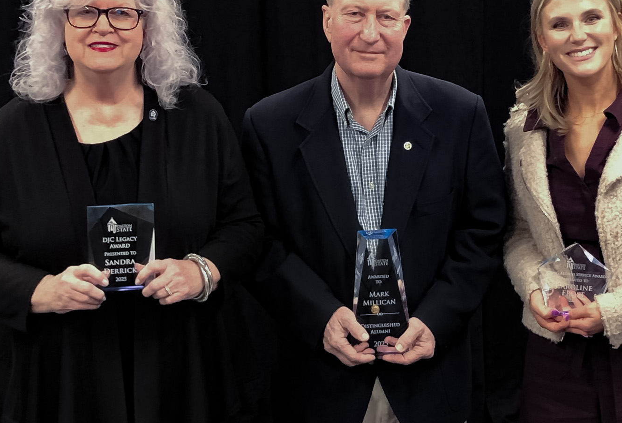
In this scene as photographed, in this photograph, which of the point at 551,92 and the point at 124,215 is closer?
the point at 124,215

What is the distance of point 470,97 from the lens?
6.93 ft

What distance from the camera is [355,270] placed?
6.19ft

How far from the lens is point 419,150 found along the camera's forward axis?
2.01m

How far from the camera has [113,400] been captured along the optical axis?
1.86 metres

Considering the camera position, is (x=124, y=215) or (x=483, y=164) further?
(x=483, y=164)

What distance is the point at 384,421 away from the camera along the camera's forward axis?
6.84 ft

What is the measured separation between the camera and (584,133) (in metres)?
2.04

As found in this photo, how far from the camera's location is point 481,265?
2.07 m

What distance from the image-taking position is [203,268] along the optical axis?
1.86 m

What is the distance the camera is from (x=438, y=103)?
2078mm

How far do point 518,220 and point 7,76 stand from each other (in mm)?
2263

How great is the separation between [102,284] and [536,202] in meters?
1.06

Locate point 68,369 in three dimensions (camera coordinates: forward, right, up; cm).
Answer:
(185, -54, -35)

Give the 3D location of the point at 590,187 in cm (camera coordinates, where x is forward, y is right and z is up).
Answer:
(198, 70, 6)

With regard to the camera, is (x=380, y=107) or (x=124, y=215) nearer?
(x=124, y=215)

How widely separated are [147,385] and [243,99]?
1.87 meters

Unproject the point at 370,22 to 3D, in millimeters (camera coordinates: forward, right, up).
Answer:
(1917, 141, 450)

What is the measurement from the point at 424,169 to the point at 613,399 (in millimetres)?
746

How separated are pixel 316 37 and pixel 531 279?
175 cm

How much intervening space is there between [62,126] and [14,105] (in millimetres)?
139
